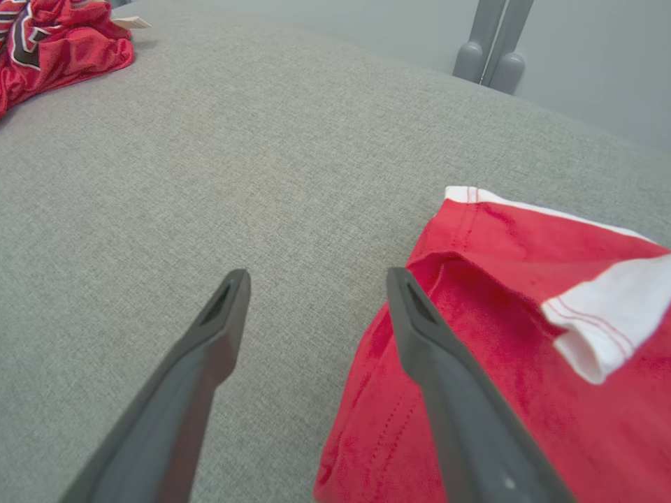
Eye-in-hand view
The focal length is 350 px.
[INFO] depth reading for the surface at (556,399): 12 centimeters
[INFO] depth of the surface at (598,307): 12 centimeters
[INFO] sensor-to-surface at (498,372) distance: 13 centimeters
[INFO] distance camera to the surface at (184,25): 38 centimeters
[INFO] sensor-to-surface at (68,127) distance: 29 centimeters
